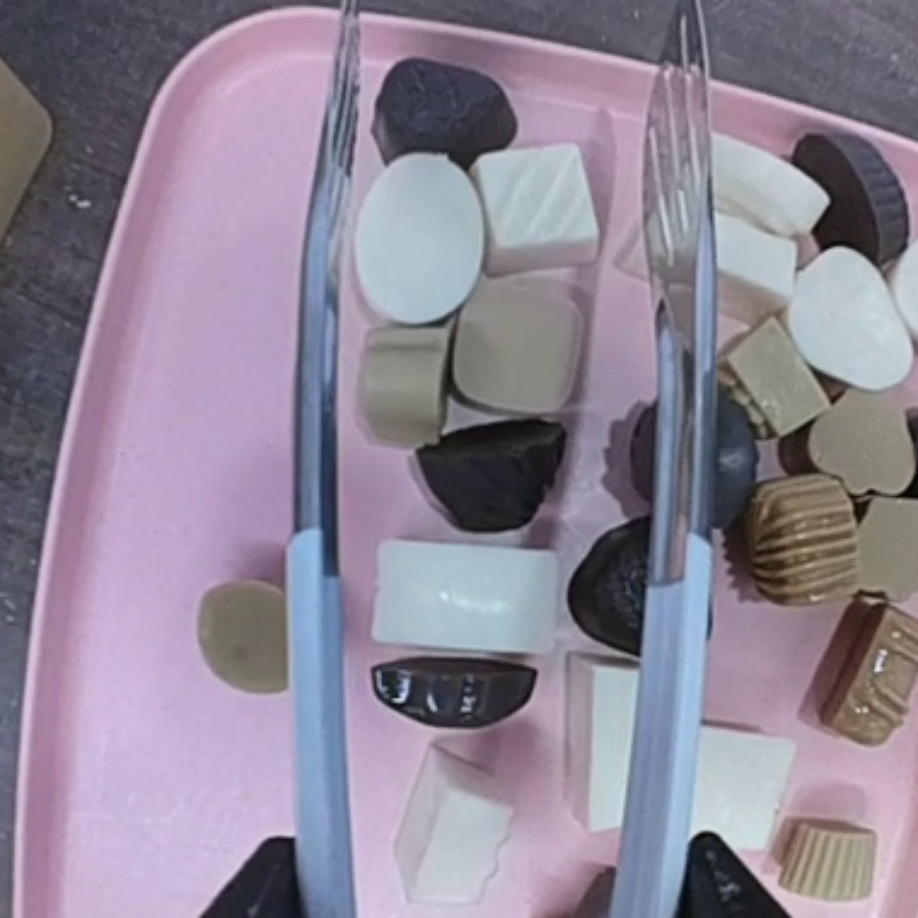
Question: Whats the length of the chocolate at (431,689)
Give it in mm. Answer in a sentence.
Answer: The actual length of the chocolate at (431,689) is close to 31 mm.

